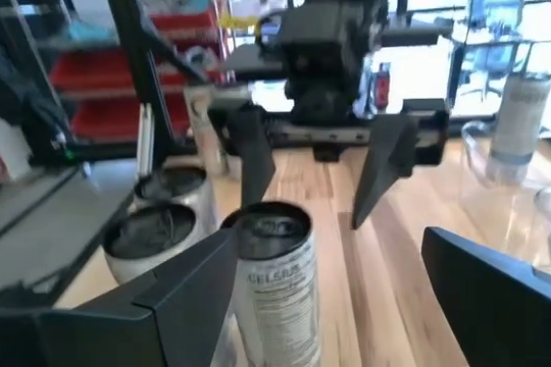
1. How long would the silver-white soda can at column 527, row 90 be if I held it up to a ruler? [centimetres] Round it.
16cm
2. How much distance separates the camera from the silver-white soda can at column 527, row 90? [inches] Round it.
17in
